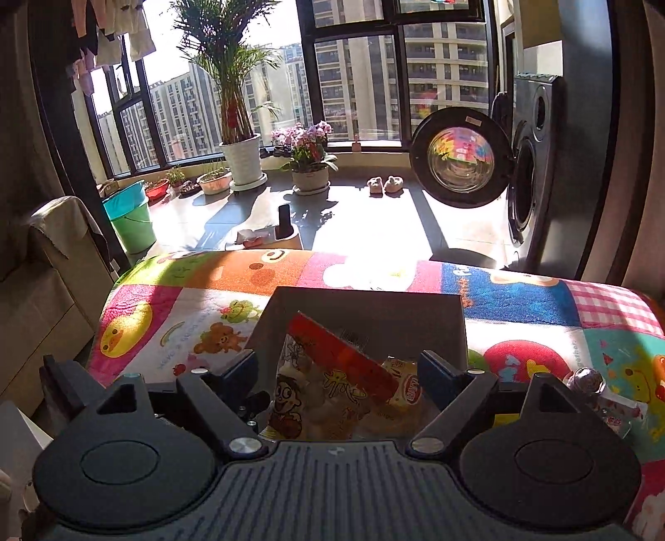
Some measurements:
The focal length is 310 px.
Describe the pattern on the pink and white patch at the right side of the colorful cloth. It has a pink and white checked gingham pattern.
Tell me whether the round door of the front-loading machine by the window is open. Yes, it's open.
The point seen at x=405, y=389 is how far from the camera in feet? Leave out the unit. 0.8
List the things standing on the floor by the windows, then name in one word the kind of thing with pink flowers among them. Plant
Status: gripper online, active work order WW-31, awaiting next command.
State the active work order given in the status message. WW-31
